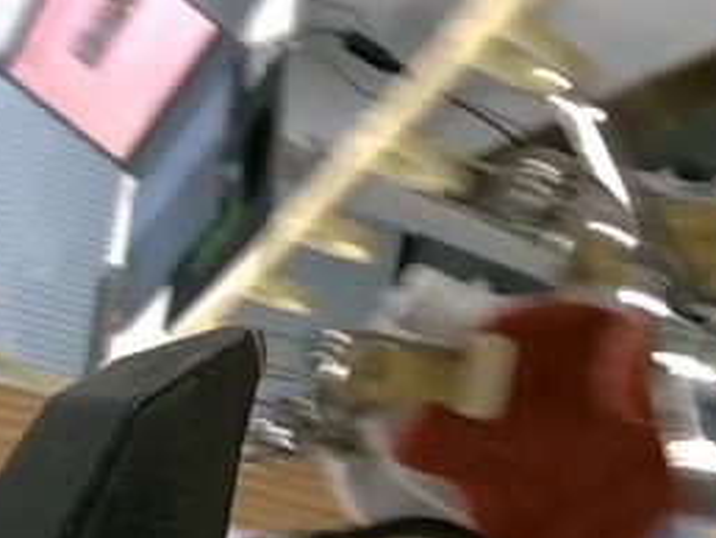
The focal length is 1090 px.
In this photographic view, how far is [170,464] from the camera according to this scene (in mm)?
86

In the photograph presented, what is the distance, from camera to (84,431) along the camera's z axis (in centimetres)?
8.0

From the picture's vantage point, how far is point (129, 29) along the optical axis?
4.441 ft

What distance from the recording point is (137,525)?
0.08 metres

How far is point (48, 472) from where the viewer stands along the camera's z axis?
3.01 inches

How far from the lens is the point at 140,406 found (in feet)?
0.27

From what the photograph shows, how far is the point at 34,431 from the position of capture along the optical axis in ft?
0.27

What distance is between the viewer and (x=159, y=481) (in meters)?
0.08
